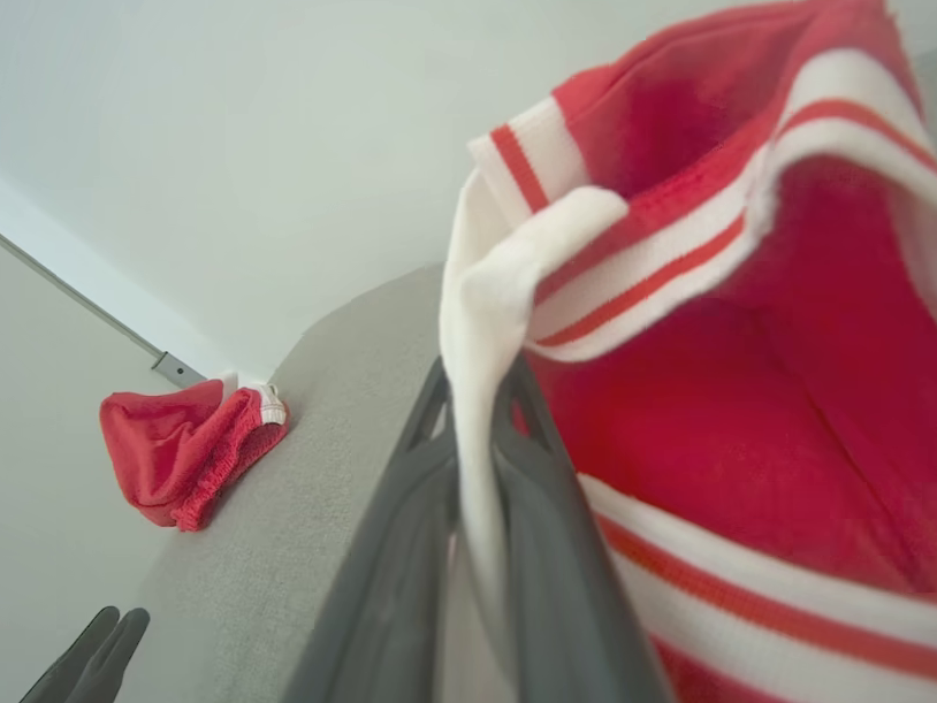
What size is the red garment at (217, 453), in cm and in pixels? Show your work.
True size ≈ 15.2 cm
Endpoints: (114, 467), (276, 445)
Apparent size = sqrt((276 - 114)^2 + (467 - 445)^2) = 163 px
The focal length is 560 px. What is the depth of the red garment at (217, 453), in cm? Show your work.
Depth = focal length * true size / apparent size = 560 * 15.2 / 163 = 52.2 cm
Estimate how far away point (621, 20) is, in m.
0.494
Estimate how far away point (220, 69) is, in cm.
67.1
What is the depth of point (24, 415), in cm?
91.8
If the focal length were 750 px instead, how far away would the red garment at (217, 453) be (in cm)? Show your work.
Depth = focal length * true size / apparent size = 750 * 15.2 / 163 = 69.9 cm
